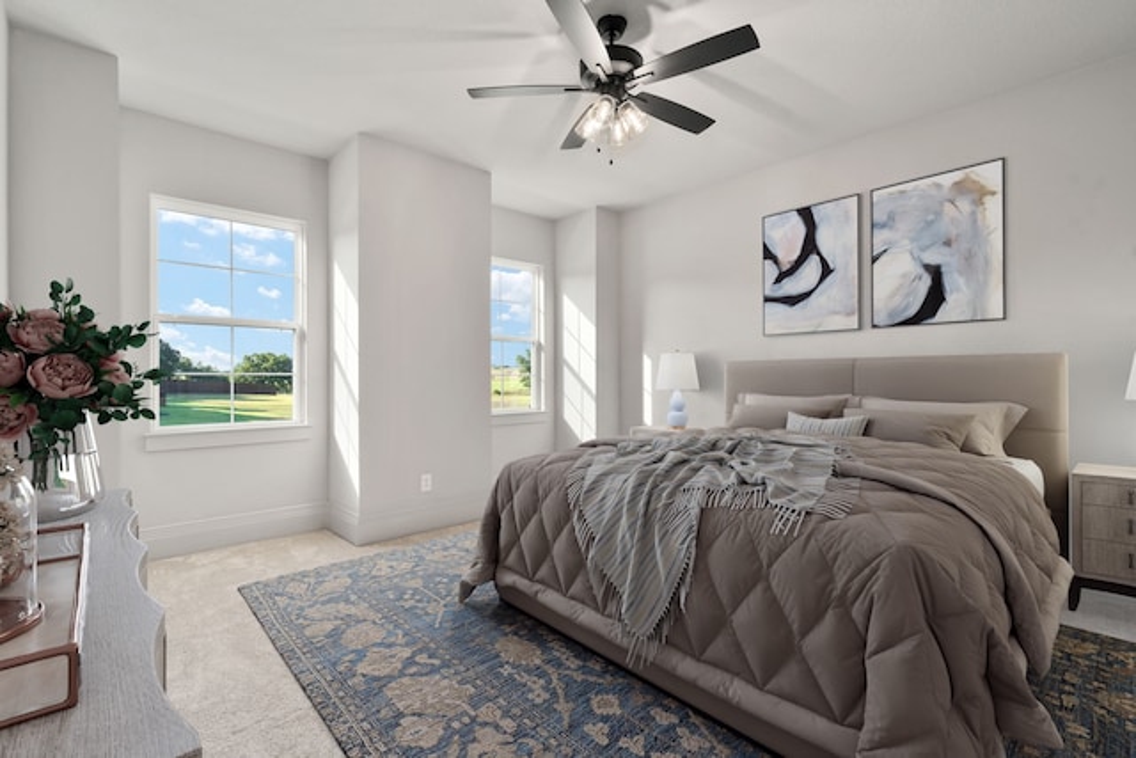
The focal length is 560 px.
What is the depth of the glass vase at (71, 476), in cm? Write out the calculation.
Endpoints: (80, 424), (79, 514)
True size ≈ 23.3 cm
Size in the image = sqrt((80 - 79)^2 + (514 - 424)^2) = 90 px
Distance from the camera = focal length * true size / size in the image = 560 * 23.3 / 90 = 145.0 cm
